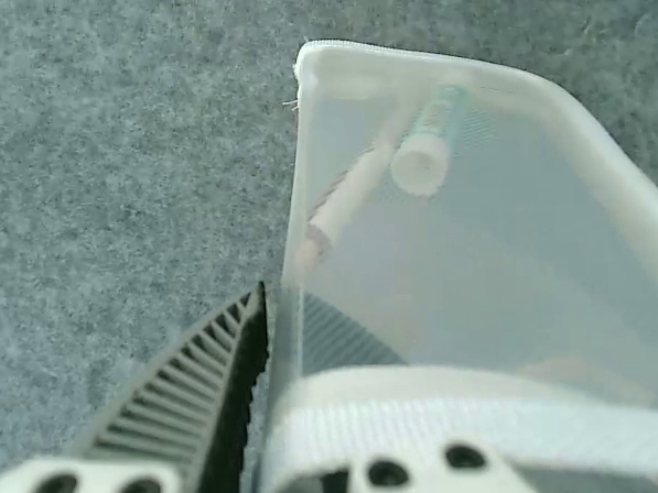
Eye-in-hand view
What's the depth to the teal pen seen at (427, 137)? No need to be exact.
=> Roughly 8 inches.
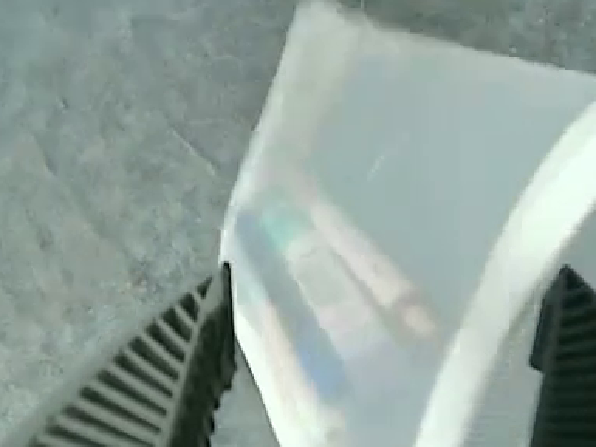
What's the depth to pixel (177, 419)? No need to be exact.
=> Roughly 4 inches.
